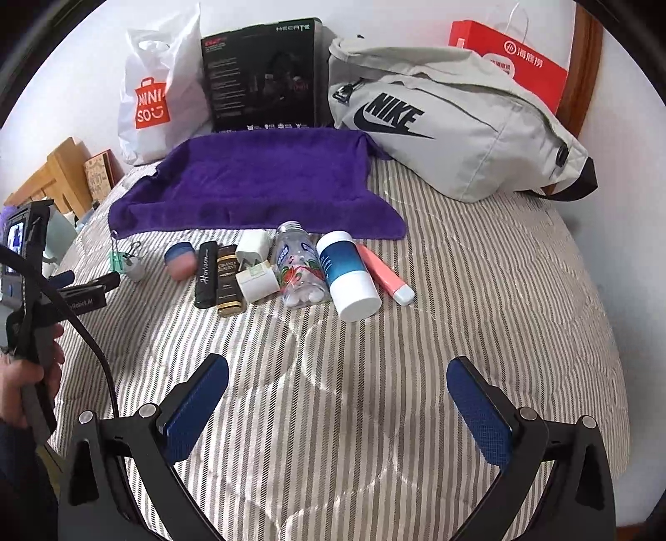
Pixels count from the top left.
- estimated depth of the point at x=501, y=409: 6.4 cm
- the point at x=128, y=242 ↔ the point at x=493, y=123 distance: 49.4 cm
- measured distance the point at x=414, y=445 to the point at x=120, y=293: 33.5 cm
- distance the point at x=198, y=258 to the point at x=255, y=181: 14.7 cm
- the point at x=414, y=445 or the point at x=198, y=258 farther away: The point at x=198, y=258
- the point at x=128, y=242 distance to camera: 26.8 cm
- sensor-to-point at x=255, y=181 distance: 32.2 cm
